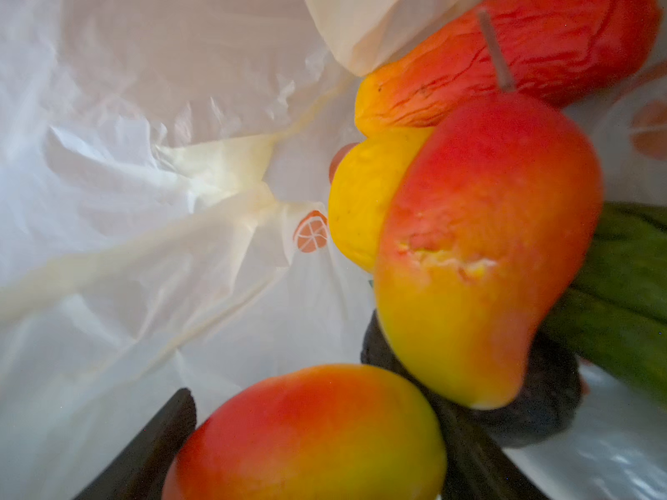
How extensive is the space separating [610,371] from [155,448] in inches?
4.69

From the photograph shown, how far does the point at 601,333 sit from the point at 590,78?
8.0cm

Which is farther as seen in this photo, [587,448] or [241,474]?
[587,448]

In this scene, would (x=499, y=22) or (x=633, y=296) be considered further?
(x=499, y=22)

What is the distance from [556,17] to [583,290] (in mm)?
85

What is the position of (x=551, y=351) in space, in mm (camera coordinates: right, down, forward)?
(75, 33, 102)

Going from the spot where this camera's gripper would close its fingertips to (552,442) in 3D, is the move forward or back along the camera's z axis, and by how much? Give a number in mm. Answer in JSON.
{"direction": "forward", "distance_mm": 27}

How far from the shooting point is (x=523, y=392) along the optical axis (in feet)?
0.322

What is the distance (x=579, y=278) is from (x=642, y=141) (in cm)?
6.1

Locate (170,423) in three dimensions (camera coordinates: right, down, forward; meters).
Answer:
(-0.041, 0.041, 0.069)

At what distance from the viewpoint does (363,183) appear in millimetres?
125

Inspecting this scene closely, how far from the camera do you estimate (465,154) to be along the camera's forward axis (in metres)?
0.078

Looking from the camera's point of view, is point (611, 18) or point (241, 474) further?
point (611, 18)

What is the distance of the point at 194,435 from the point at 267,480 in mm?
25

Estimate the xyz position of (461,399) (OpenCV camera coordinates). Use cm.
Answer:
(3.5, 3.8, 8.0)

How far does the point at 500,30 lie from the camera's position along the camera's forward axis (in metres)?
0.107

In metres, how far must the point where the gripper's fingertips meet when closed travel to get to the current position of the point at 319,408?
0.026

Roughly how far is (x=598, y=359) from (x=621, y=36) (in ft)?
0.305

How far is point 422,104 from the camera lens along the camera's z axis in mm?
132

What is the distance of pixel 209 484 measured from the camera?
0.202 ft

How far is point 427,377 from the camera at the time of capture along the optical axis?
8.2 centimetres

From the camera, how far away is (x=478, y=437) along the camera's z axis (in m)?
0.068

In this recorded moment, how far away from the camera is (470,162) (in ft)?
0.251

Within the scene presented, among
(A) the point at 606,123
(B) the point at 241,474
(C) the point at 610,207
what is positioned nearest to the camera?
(B) the point at 241,474

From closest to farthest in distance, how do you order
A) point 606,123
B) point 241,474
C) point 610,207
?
point 241,474, point 610,207, point 606,123

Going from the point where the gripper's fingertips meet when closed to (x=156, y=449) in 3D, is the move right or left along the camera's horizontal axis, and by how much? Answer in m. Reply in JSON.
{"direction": "left", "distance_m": 0.033}

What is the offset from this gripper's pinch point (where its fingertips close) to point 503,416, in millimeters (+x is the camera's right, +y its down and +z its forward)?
(64, 4, 4)
